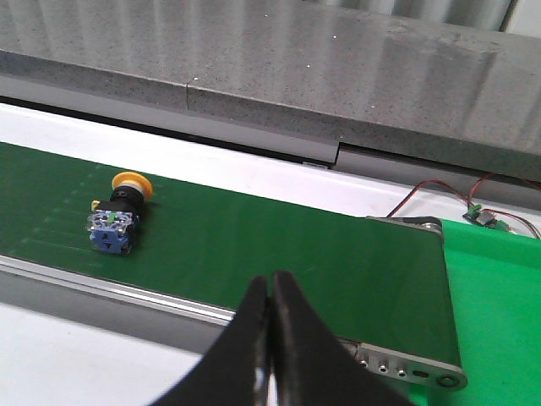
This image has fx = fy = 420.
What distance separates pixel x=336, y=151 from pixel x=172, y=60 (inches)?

11.7 inches

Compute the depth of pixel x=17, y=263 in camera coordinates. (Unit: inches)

13.9 inches

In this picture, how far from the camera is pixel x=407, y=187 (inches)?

23.9 inches

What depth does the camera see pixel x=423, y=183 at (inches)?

23.1 inches

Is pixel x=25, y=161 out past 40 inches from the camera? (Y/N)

N

